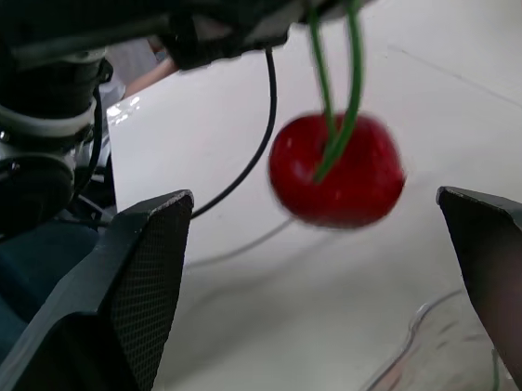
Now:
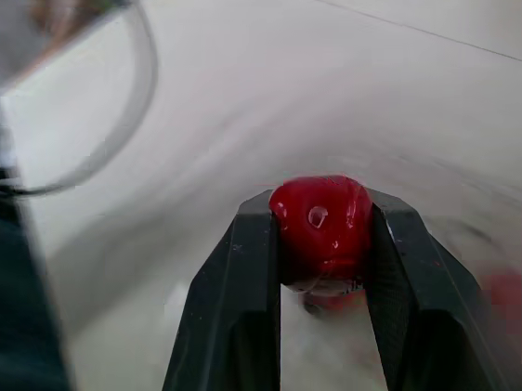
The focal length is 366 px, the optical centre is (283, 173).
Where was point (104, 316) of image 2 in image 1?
[191, 376]
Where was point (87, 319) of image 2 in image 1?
[173, 374]
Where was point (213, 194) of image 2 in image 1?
[320, 270]
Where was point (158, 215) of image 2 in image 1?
[258, 277]
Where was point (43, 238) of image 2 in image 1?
hidden
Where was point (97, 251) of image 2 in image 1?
[192, 299]
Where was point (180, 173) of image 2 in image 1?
[286, 235]
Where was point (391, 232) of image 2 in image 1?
on the gripper
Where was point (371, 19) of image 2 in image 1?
[516, 106]
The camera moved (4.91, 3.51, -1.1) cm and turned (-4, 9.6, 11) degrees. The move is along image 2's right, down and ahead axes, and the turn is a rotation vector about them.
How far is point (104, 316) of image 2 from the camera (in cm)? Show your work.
In image 1: (191, 376)
Lens distortion: small
With the camera's turn undone = (191, 376) rotated by (4, -9.6, -11) degrees = (167, 372)
Disparity in x = 167 - 104 = 63 px
Pixels from centre = 167 - 283 = -116 px
Depth = (focal length · move right - pixels from centre · move ahead) / disparity = (366 · 4.91 - (-116) · (-1.1)) / 63 = (1797.06 - 127.6) / 63 = 1669.46 / 63 = 26.5 cm
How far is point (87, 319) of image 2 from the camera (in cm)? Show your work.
In image 1: (173, 374)
Lens distortion: small
With the camera's turn undone = (173, 374) rotated by (4, -9.6, -11) degrees = (148, 375)
Disparity in x = 148 - 87 = 61 px
Pixels from centre = 148 - 283 = -135 px
Depth = (focal length · move right - pixels from centre · move ahead) / disparity = (366 · 4.91 - (-135) · (-1.1)) / 61 = (1797.06 - 148.5) / 61 = 1648.56 / 61 = 27.0 cm
